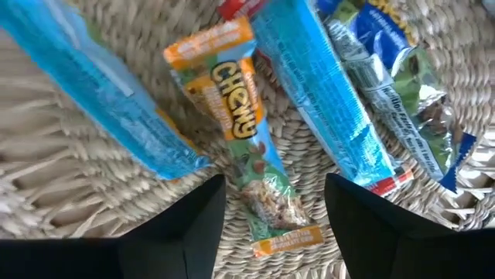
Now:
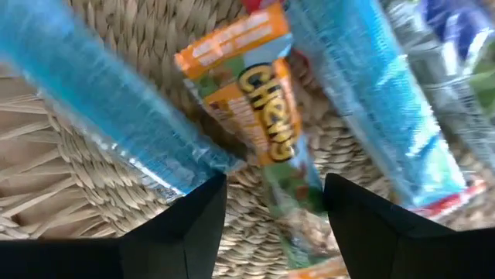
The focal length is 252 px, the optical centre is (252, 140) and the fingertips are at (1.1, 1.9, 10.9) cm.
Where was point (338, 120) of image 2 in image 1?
[297, 114]
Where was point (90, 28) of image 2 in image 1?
[97, 23]
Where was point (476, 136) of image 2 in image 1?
[405, 133]
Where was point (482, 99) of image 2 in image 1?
[404, 101]
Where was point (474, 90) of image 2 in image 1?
[398, 94]
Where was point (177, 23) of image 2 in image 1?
[168, 26]
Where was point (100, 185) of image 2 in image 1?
[94, 157]
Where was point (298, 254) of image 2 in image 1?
[260, 225]
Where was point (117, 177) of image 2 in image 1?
[109, 151]
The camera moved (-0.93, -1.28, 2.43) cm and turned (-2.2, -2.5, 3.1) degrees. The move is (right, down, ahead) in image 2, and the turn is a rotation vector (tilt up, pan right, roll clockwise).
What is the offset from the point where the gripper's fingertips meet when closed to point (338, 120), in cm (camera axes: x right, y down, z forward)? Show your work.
Match in image 1: (297, 114)
Lens distortion: small
Without the rotation = (297, 114) rotated by (2.2, 2.5, -3.1) degrees = (307, 101)
Parallax in x = 307 - 338 = -31 px
Pixels from centre = 307 - 252 = 55 px
Depth = (focal length * move right - pixels from centre * move ahead) / parallax = (252 * (-0.93) - 55 * 2.43) / (-31) = (-234.36 - 133.65) / (-31) = -368.01 / (-31) = 11.9 cm
Right of the camera = (x - centre x) * depth / focal length = (338 - 252) * 11.9 / 252 = 4.1 cm
Down from the camera = (y - centre y) * depth / focal length = (120 - 140) * 11.9 / 252 = -0.9 cm
Offset = (right, down, depth) - fingertips = (4.1, -0.9, 11.9) - (1.1, 1.9, 10.9) = (3.0, -2.8, 1.0) cm
Is that point where the fingertips would close? no
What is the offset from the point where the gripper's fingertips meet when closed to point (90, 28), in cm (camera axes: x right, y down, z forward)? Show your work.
Match in image 1: (97, 23)
Lens distortion: small
Without the rotation = (97, 23) rotated by (2.2, 2.5, -3.1) degrees = (103, 23)
Parallax in x = 103 - 90 = 13 px
Pixels from centre = 103 - 252 = -149 px
Depth = (focal length * move right - pixels from centre * move ahead) / parallax = (252 * (-0.93) - (-149) * 2.43) / 13 = (-234.36 - (-362.07)) / 13 = 127.71 / 13 = 9.8 cm
Right of the camera = (x - centre x) * depth / focal length = (90 - 252) * 9.8 / 252 = -6.3 cm
Down from the camera = (y - centre y) * depth / focal length = (28 - 140) * 9.8 / 252 = -4.4 cm
Offset = (right, down, depth) - fingertips = (-6.3, -4.4, 9.8) - (1.1, 1.9, 10.9) = (-7.4, -6.3, -1.1) cm
Is that point where the fingertips would close? no
